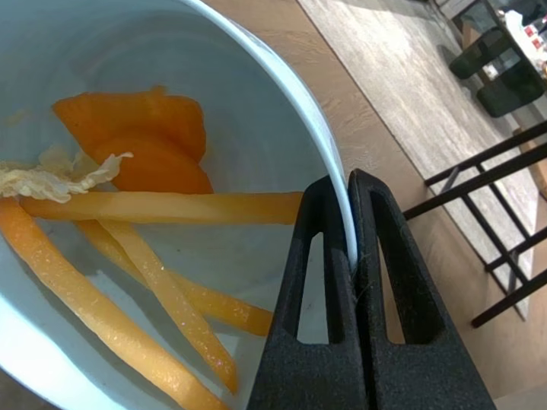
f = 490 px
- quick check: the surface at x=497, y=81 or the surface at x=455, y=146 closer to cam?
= surface at x=455, y=146
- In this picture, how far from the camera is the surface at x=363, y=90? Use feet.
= 5.3
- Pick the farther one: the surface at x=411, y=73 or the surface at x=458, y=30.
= surface at x=458, y=30
